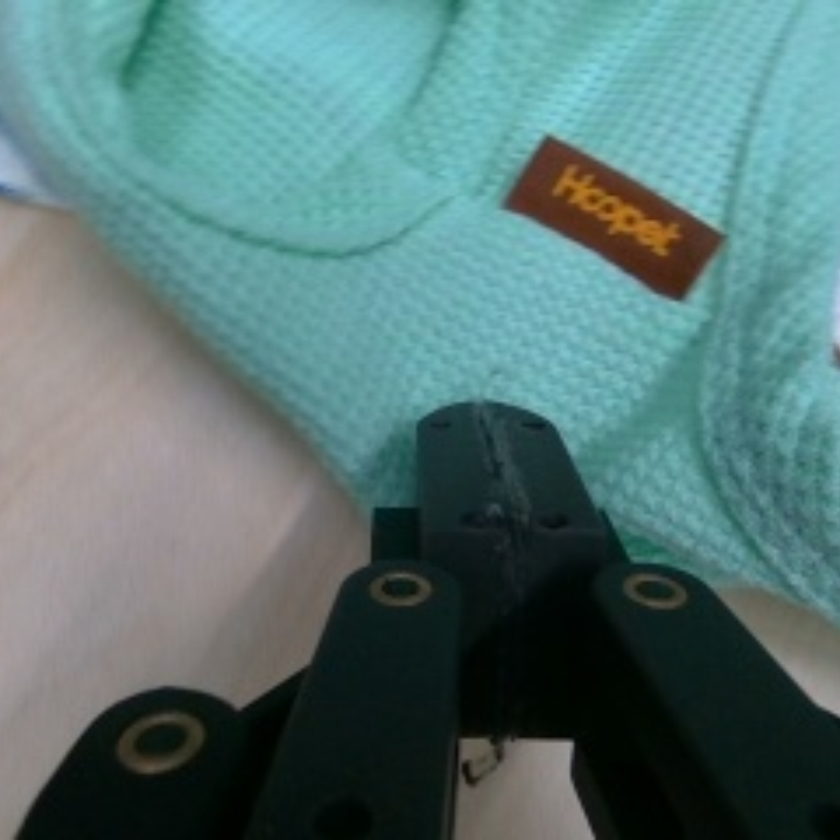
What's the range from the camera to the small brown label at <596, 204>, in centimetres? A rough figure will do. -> Looks like 10 centimetres.
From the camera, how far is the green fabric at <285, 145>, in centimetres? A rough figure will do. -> Looks like 11 centimetres.
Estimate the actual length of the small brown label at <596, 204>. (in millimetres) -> I'd say 27 millimetres.
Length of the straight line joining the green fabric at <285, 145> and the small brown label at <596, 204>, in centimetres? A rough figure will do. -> About 4 centimetres.
